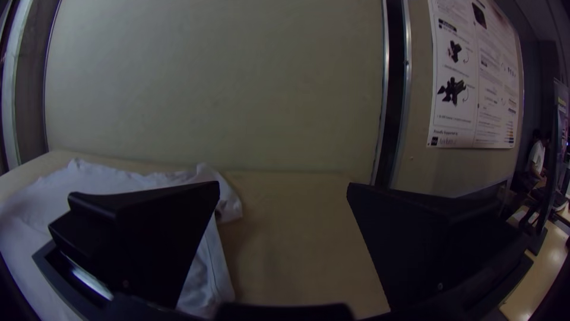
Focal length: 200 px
(1) So which is further, the point at <396, 211> or the point at <341, 132>?
Solution: the point at <341, 132>
(2) Compute the depth of the point at <333, 145> in camera coordinates.
Solution: 23.1 inches
(3) How far away does the point at <289, 156> sit from the point where this was shot?
Solution: 22.9 inches
(4) Could you work out the distance between the point at <341, 132> and the point at <364, 156>?
Solution: 4.4 inches
